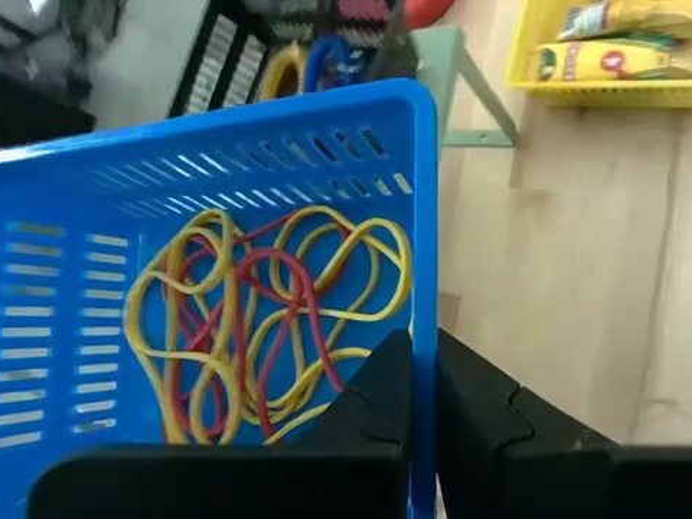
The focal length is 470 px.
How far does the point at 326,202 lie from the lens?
0.535 feet

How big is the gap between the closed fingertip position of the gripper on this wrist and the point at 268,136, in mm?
67

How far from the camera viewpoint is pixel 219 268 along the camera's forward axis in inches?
6.32

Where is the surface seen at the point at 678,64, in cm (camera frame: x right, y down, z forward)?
(22.0, -12.9, 29.3)

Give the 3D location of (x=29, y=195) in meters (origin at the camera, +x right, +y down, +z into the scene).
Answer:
(-0.104, -0.021, 0.159)

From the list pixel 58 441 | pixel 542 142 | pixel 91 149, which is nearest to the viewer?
pixel 91 149

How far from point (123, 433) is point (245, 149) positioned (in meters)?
0.119

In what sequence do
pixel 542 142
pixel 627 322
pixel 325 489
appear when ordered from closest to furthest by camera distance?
pixel 325 489 → pixel 627 322 → pixel 542 142

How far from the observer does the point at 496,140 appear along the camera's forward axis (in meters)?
0.398

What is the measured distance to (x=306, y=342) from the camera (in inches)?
6.09

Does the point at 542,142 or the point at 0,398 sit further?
the point at 542,142

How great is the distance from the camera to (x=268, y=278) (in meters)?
0.164

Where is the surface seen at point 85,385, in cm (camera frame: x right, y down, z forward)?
(-9.3, 4.5, 17.2)

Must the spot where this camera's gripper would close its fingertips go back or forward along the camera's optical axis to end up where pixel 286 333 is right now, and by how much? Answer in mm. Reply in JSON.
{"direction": "forward", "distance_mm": 49}

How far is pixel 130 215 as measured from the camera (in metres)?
0.180

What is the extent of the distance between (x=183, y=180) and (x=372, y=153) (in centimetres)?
6.5

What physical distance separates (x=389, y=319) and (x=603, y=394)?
0.834ft

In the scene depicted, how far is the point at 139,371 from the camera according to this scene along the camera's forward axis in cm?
18.0

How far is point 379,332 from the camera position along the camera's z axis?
0.481 ft

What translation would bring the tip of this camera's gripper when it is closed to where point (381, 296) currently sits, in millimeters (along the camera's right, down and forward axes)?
(-6, -8, 40)

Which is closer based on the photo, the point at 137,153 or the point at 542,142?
the point at 137,153

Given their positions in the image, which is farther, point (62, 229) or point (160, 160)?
point (62, 229)

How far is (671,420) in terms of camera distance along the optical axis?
11.56 inches

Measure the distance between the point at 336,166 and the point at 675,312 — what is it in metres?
0.288

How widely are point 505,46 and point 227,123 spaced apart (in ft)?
1.219

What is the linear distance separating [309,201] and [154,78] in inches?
89.79

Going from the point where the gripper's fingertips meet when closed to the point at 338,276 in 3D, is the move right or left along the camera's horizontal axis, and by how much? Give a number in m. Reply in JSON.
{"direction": "left", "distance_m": 0.020}
